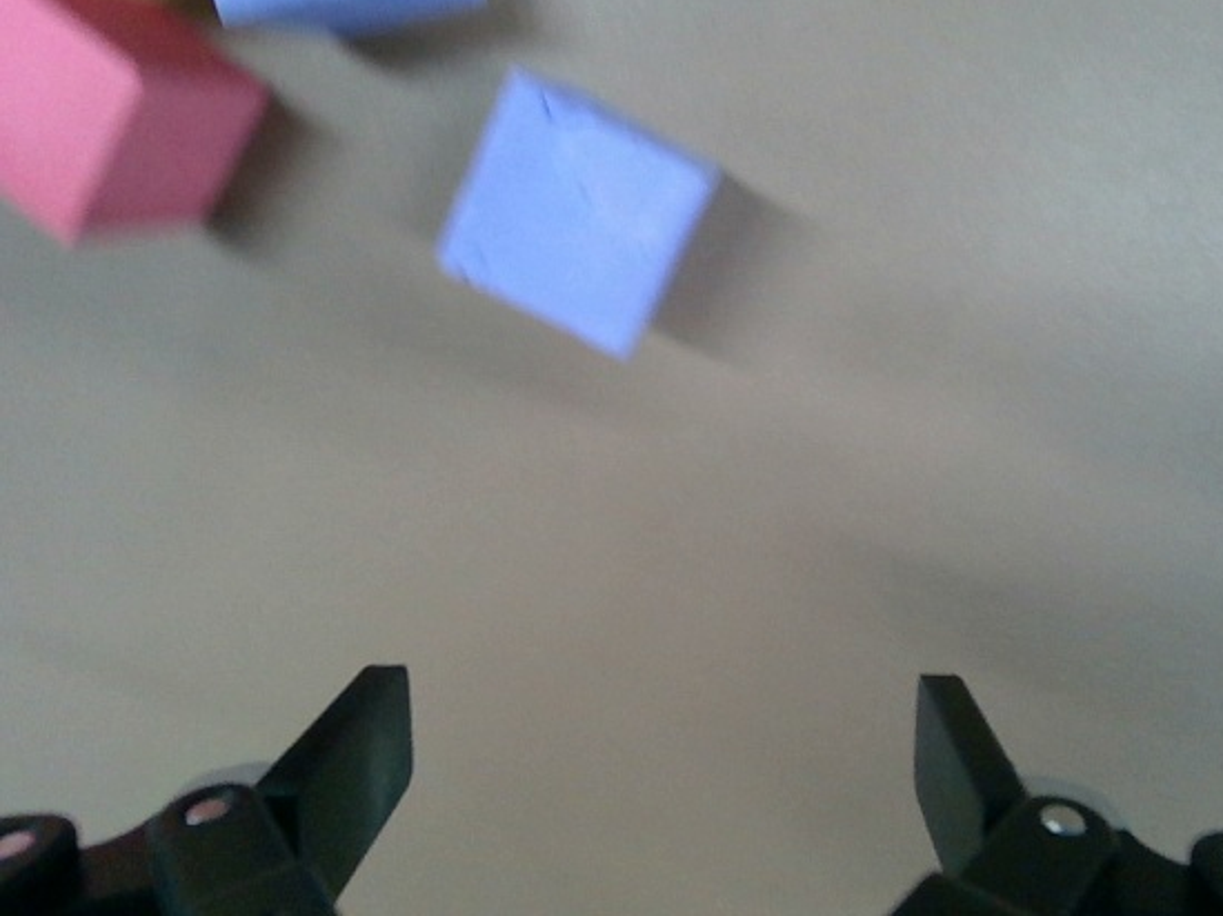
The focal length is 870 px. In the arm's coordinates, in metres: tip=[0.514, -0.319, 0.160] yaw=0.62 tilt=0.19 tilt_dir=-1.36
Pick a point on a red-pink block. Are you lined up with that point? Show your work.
Red-pink block: at (130, 121)
Going straight down, the gripper lands at: (724, 441)
Gap right in the picture ~ -0.170 m
Gap up in the picture ~ 0.116 m
Picture right, in the arm's axes = (cos(yaw), sin(yaw)) = (cos(0.62), sin(0.62)) = (0.814, 0.581)
Picture up, in the arm's axes = (-sin(yaw), cos(yaw)) = (-0.581, 0.814)
Move = gap right * picture right + gap up * picture up = -0.170 * (0.814, 0.581) + 0.116 * (-0.581, 0.814) = (-0.206, -0.004) m
Goal = tip + move = (0.514, -0.319) + (-0.206, -0.004) = (0.308, -0.323) m
Length of the move = sqrt((-0.206)**2 + (-0.004)**2) = 0.206 m
Lined up (within 0.02 m)? 0.206 >= 0.02, so no
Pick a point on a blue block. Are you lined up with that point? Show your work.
Blue block: at (574, 214)
Going straight down, the gripper lands at: (724, 441)
Gap right in the picture ~ -0.038 m
Gap up in the picture ~ 0.088 m
Picture right, in the arm's axes = (cos(yaw), sin(yaw)) = (cos(0.62), sin(0.62)) = (0.814, 0.581)
Picture up, in the arm's axes = (-sin(yaw), cos(yaw)) = (-0.581, 0.814)
Move = gap right * picture right + gap up * picture up = -0.038 * (0.814, 0.581) + 0.088 * (-0.581, 0.814) = (-0.082, 0.050) m
Goal = tip + move = (0.514, -0.319) + (-0.082, 0.050) = (0.432, -0.269) m
Length of the move = sqrt((-0.082)**2 + 0.050**2) = 0.096 m
Lined up (within 0.02 m)? 0.096 >= 0.02, so no
